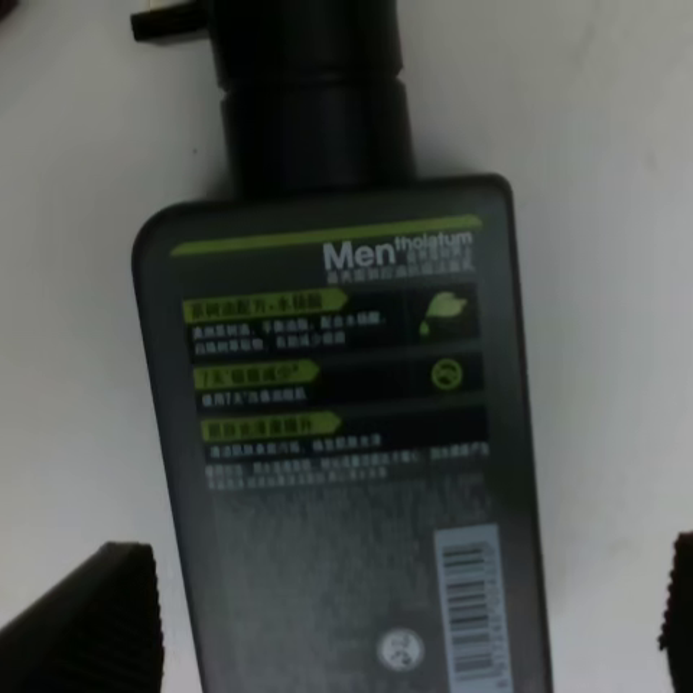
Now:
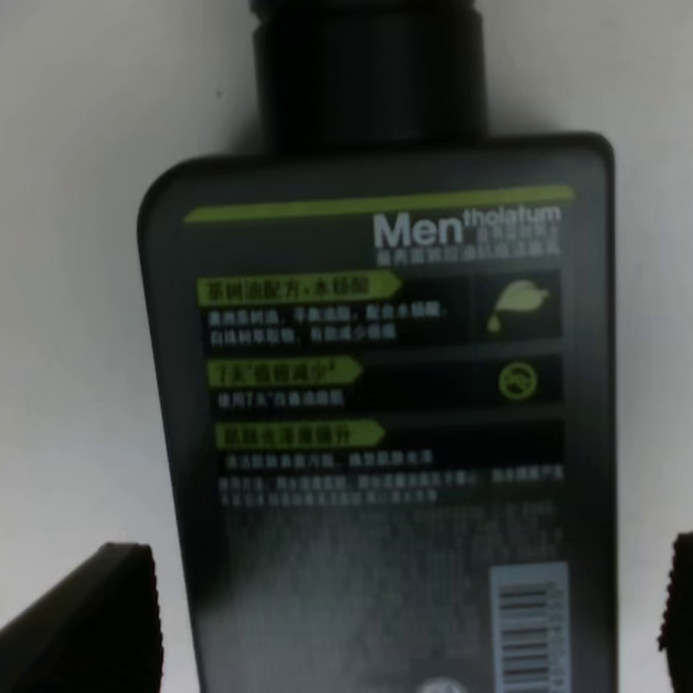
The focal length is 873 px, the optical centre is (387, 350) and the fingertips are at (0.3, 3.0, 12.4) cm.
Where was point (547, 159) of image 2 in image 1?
[459, 195]
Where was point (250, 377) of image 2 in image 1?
[228, 380]
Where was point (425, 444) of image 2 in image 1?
[375, 429]
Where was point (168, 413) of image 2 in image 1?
[161, 414]
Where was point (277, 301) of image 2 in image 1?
[248, 316]
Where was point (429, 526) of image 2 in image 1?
[381, 498]
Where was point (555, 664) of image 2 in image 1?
[492, 612]
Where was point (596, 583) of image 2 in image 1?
[523, 540]
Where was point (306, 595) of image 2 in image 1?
[282, 563]
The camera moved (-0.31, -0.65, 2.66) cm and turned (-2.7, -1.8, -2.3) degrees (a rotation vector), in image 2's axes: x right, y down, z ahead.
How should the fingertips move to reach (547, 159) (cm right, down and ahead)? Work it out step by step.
Match in image 1: (459, 195)
Lens distortion: small
Corrected for the turn = (459, 195) rotated by (2.7, 1.8, 2.3) degrees = (495, 155)
Shift in x = 495 − 547 = -52 px
Pixels from centre = 495 − 387 = 108 px
Depth = (focal length × move right − pixels from centre × move ahead) / shift = (873 × (-0.31) − 108 × 2.66) / (-52) = (-270.63 − 287.28) / (-52) = -557.91 / (-52) = 10.7 cm
Right of the camera = (x − centre x) × depth / focal length = (547 − 387) × 10.7 / 873 = 2.0 cm
Down from the camera = (y − centre y) × depth / focal length = (159 − 350) × 10.7 / 873 = -2.3 cm
Offset = (right, down, depth) − fingertips = (2.0, -2.3, 10.7) − (0.3, 3.0, 12.4) = (1.7, -5.3, -1.7) cm
Between the fingers? no
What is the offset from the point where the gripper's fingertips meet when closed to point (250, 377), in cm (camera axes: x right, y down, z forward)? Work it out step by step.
Match in image 1: (228, 380)
Lens distortion: small
Corrected for the turn = (228, 380) rotated by (2.7, 1.8, 2.3) degrees = (256, 333)
Shift in y = 333 − 377 = -44 px
Pixels from centre = 333 − 350 = -17 px
Depth = (focal length × move down − pixels from centre × move ahead) / shift = (873 × (-0.65) − (-17) × 2.66) / (-44) = (-567.45 − (-45.22)) / (-44) = -522.23 / (-44) = 11.9 cm
Right of the camera = (x − centre x) × depth / focal length = (250 − 387) × 11.9 / 873 = -1.9 cm
Down from the camera = (y − centre y) × depth / focal length = (377 − 350) × 11.9 / 873 = 0.4 cm
Offset = (right, down, depth) − fingertips = (-1.9, 0.4, 11.9) − (0.3, 3.0, 12.4) = (-2.2, -2.6, -0.5) cm
Between the fingers? no
